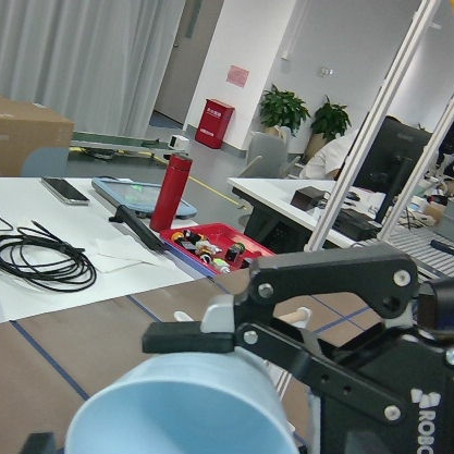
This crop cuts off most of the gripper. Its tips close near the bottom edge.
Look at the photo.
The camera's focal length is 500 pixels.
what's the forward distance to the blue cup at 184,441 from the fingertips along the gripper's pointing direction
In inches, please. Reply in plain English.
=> Looking down the gripper's axis, the fingertips are behind the blue cup at 184,441 by 2.3 inches.
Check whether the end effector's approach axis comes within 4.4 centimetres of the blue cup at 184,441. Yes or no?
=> yes
